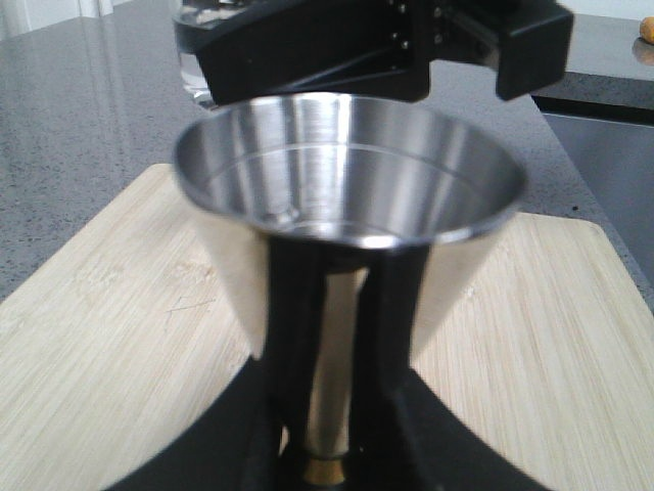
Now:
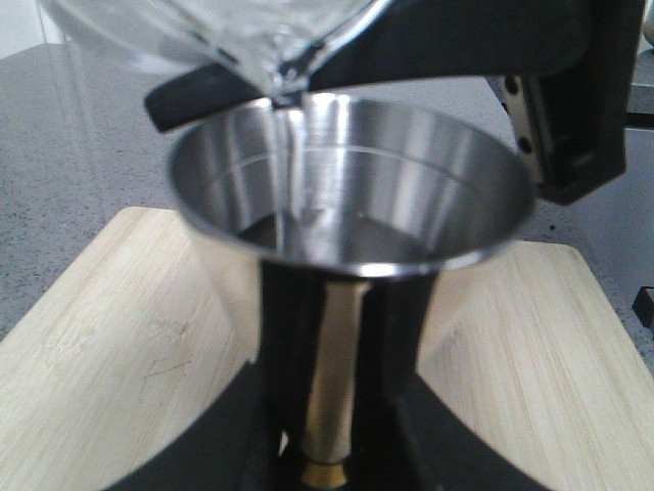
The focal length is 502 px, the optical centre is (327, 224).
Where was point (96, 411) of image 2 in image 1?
[124, 336]
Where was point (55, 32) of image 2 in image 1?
[91, 7]
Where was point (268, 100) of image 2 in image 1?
moved
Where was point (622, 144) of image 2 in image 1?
moved
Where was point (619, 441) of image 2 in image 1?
[633, 397]
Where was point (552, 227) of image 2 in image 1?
[575, 208]
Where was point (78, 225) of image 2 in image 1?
[108, 180]
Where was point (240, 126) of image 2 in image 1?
moved
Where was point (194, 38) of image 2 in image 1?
moved
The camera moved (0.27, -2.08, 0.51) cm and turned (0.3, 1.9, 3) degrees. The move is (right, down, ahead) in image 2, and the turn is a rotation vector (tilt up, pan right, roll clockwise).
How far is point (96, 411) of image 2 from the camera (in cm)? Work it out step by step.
In image 1: (124, 336)
Lens distortion: small
Without the rotation = (124, 336) rotated by (-0.3, -1.9, -3) degrees = (110, 351)
Disparity in y = 351 - 411 = -60 px
Pixels from centre = 351 - 224 = 127 px
Depth = (focal length · move down - pixels from centre · move ahead) / disparity = (502 · (-2.08) - 127 · 0.51) / (-60) = (-1044.16 - 64.77) / (-60) = -1108.93 / (-60) = 18.5 cm
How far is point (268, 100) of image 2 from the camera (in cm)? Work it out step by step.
In image 1: it moved, so can't triangulate
Estimated depth ≈ 7.9 cm
